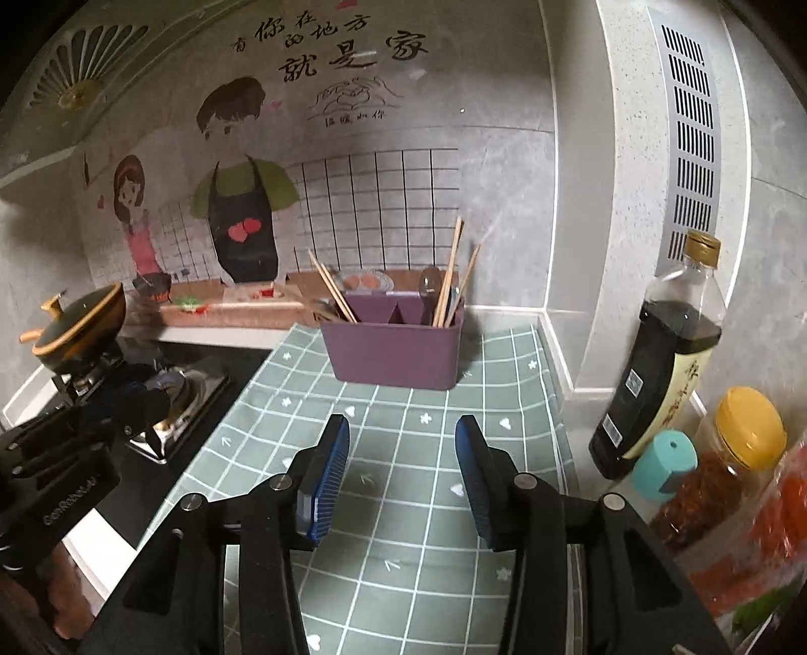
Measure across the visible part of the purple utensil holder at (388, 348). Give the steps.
Real span ≈ 18.1 cm
Opposite edges: (322, 332), (459, 345)
Span in the image = sqrt((459 - 322)^2 + (345 - 332)^2) = 138 px
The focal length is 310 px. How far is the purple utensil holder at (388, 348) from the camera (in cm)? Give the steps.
Depth = focal length * real span / span in the image = 310 * 18.1 / 138 = 40.7 cm
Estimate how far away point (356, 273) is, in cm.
51.6
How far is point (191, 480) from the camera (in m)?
0.29
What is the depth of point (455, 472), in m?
0.31
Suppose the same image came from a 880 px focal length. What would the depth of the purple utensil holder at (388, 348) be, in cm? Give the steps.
Depth = focal length * real span / span in the image = 880 * 18.1 / 138 = 115.4 cm
